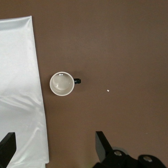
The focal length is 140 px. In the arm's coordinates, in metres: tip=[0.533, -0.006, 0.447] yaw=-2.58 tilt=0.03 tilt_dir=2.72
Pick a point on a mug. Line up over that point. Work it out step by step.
Mug: at (62, 83)
Spot straight below the gripper: (60, 84)
Offset right in the image ≈ 0.011 m
Offset up in the image ≈ 0.001 m
Image right, in the arm's axes = (cos(yaw), sin(yaw)) = (cos(-2.58), sin(-2.58)) = (-0.846, -0.533)
Image up, in the arm's axes = (-sin(yaw), cos(yaw)) = (0.533, -0.846)
Move = offset right * image right + offset up * image up = 0.011 * (-0.846, -0.533) + 0.001 * (0.533, -0.846) = (-0.009, -0.007) m
New position = tip + move = (0.533, -0.006) + (-0.009, -0.007) = (0.524, -0.013) m
Length of the move = sqrt((-0.009)^2 + (-0.007)^2) = 0.011 m
Lined up already (within 0.02 m)? 0.011 < 0.02, so yes
